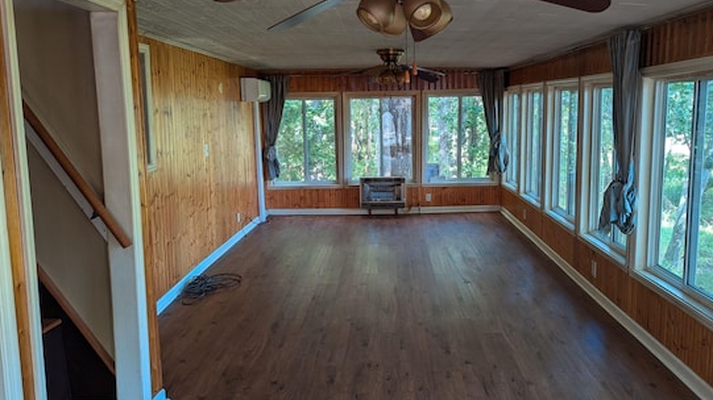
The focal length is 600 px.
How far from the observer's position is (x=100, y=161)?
3146 millimetres

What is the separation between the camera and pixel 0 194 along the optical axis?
209 centimetres

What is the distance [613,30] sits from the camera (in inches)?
178

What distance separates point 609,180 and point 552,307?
1.28 m

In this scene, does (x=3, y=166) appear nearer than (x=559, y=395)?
Yes

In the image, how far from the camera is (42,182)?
322 cm

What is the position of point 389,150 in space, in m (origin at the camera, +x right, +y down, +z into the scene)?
(0.54, -0.81, 9.74)

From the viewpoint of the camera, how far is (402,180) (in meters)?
9.55

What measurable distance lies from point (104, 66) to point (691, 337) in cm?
370

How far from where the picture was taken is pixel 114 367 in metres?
3.30

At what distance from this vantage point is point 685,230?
3991mm

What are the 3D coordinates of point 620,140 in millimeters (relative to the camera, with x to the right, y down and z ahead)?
(1982, -451, 4450)

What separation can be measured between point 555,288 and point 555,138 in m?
2.10

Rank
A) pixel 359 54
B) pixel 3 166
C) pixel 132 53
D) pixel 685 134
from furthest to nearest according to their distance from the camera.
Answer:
pixel 359 54, pixel 685 134, pixel 132 53, pixel 3 166

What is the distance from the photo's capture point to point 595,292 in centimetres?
527

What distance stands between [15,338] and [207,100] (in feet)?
15.9

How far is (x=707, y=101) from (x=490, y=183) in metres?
6.00

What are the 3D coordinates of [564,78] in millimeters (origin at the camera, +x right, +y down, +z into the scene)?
(2200, -1287, 6270)

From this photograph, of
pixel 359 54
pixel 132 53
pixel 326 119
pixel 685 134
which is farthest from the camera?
pixel 326 119

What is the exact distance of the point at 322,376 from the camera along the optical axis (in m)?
3.87

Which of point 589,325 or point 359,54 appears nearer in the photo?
point 589,325

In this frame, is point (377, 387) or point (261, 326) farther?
point (261, 326)

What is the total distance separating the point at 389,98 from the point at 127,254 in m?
6.90
